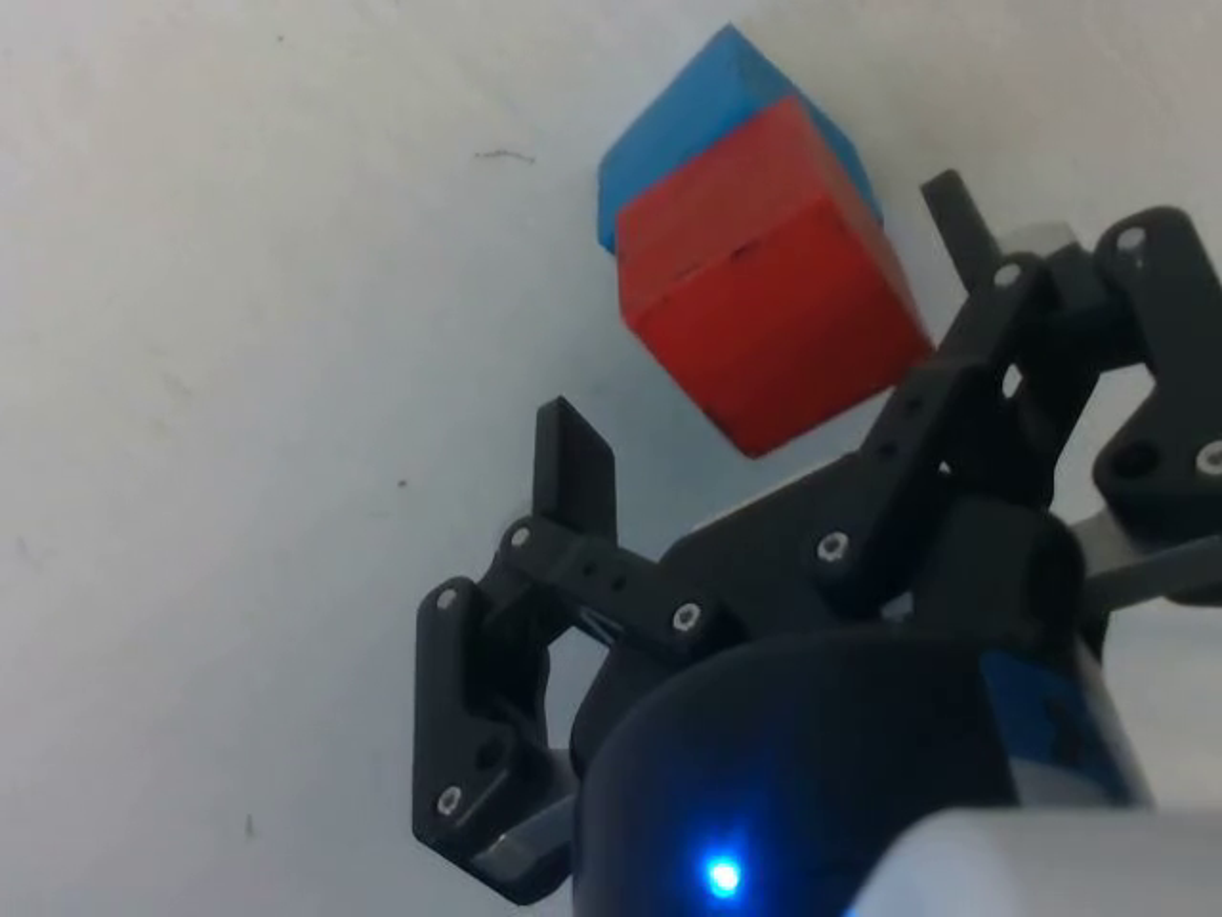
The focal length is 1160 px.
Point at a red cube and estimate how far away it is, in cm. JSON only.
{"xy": [760, 276], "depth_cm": 23.2}
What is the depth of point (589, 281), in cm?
34.6
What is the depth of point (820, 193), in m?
0.223
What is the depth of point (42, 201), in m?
0.328
